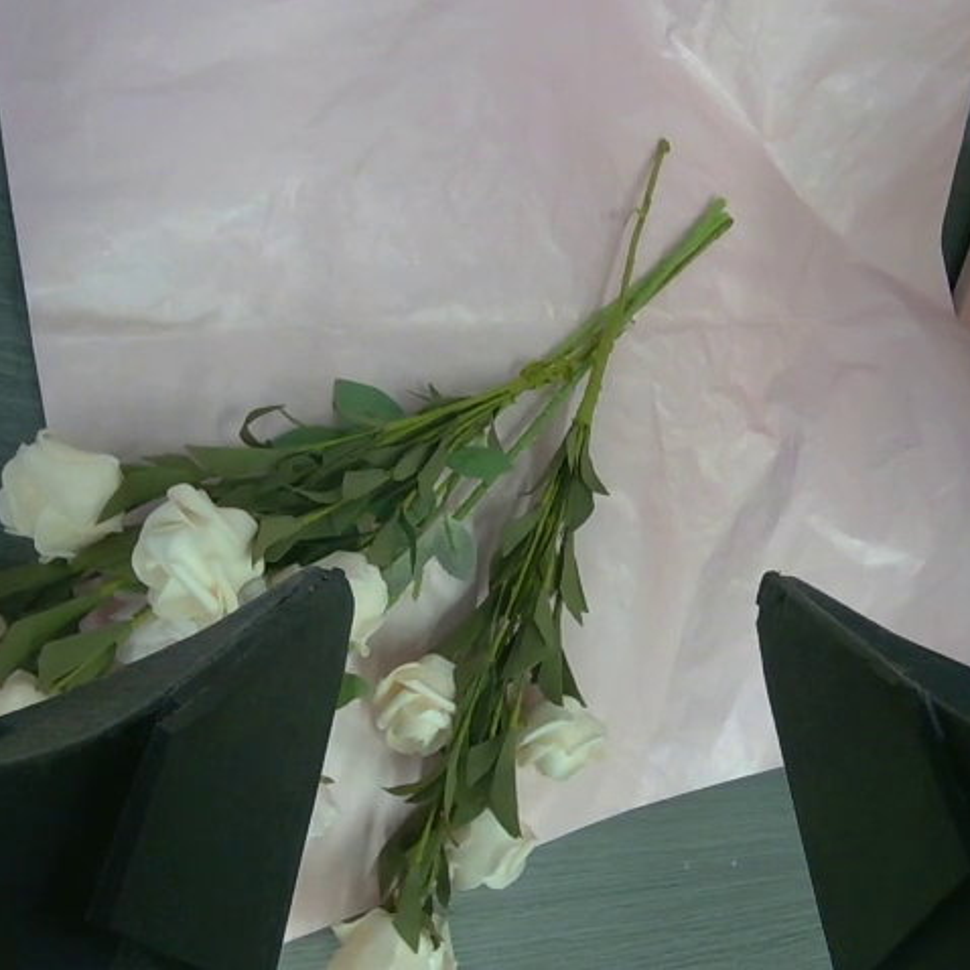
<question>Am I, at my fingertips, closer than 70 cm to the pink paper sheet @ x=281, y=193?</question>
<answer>Yes.</answer>
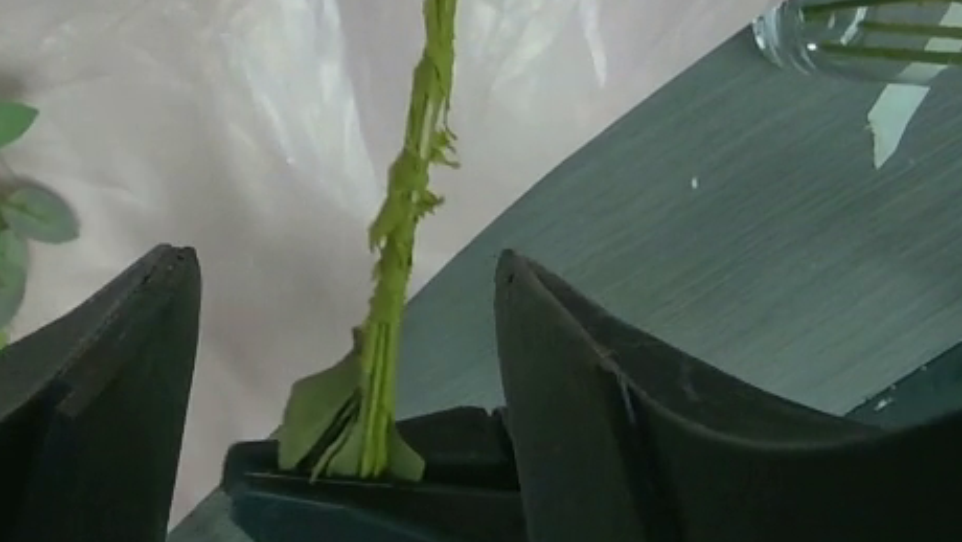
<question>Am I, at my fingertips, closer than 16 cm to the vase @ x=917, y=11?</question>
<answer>No.</answer>
